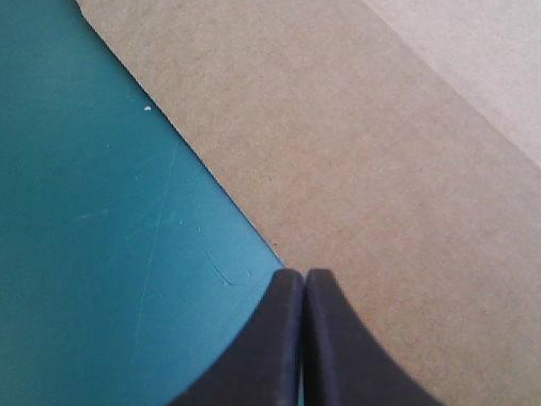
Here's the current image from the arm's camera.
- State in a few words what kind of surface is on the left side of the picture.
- A smooth, scratched teal surface
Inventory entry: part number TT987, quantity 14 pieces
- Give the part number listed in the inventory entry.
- TT987
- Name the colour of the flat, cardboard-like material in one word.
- Brown
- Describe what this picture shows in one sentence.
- A close-up view of a flat brown, cardboard-like sheet beside a scuffed teal surface, with a dark pointed gripper at the bottom edge.
- Estimate the real-world distance between the teal-green cover at <75, 259> and the spot at <416, 141>.
- 6.2 inches
